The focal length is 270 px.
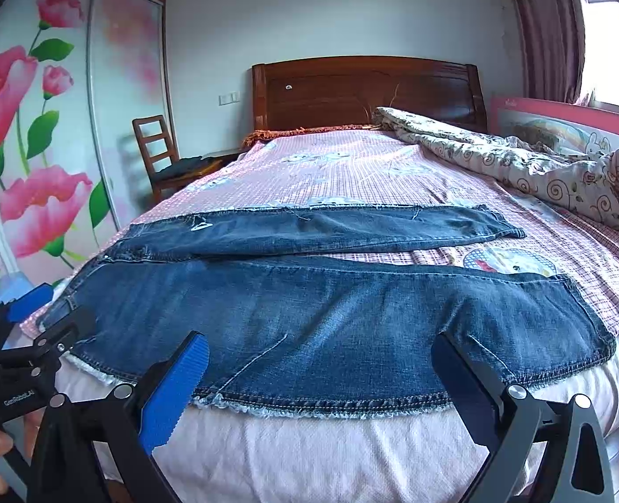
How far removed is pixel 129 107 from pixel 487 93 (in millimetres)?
2775

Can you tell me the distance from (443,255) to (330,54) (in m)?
2.003

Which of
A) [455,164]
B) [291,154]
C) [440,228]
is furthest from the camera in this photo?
[291,154]

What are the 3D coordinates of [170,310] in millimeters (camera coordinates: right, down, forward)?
(-162, 67, 281)

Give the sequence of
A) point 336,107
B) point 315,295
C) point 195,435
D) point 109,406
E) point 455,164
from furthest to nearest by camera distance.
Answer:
point 336,107 > point 455,164 > point 315,295 > point 195,435 > point 109,406

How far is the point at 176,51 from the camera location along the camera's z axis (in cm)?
164.6

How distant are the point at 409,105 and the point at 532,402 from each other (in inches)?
84.19

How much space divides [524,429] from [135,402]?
10.9 centimetres

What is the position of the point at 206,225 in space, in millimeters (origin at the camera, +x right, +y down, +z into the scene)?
(-192, -48, 481)

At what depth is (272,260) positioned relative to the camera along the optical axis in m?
0.356

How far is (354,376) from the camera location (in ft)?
0.635

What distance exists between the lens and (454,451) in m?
0.131

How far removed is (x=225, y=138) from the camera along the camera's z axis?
200.5 cm

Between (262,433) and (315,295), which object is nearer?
(262,433)

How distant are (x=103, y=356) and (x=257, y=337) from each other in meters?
0.181

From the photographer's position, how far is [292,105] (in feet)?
5.864

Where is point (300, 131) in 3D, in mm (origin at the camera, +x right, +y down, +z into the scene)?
(-56, -699, 1481)

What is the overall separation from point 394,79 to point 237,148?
4.379ft

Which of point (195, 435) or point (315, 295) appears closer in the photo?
point (195, 435)

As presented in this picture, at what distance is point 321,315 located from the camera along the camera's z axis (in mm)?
259

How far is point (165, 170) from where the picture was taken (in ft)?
4.640

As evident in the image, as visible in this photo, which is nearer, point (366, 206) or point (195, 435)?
point (195, 435)

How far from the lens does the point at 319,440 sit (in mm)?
157
